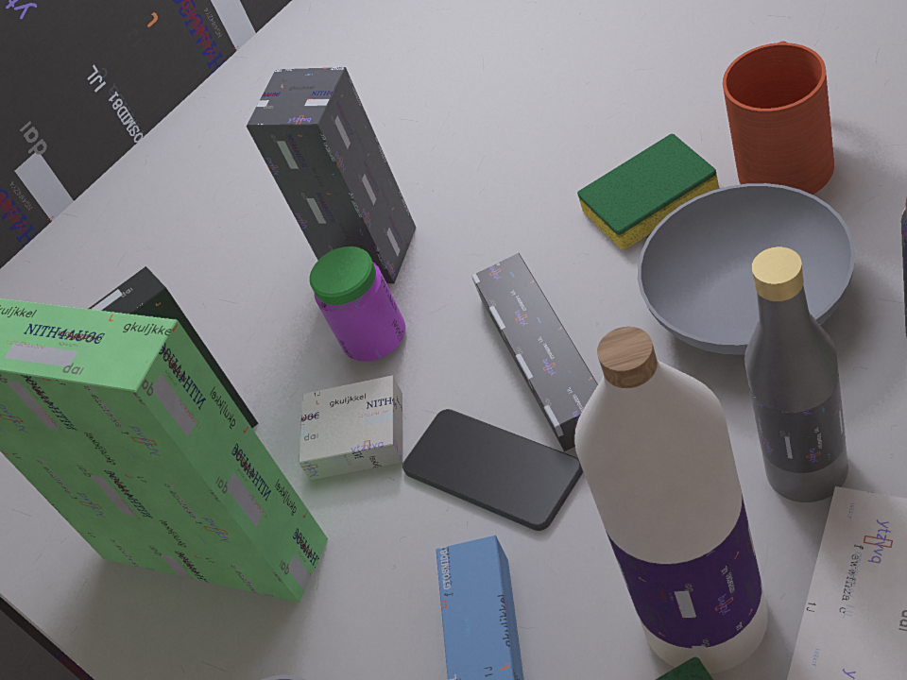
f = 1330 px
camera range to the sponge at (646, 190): 118.0 centimetres
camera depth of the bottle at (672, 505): 75.0 centimetres
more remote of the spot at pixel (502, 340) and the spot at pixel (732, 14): the spot at pixel (732, 14)
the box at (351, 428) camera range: 110.3 centimetres
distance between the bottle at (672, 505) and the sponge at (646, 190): 48.9 centimetres
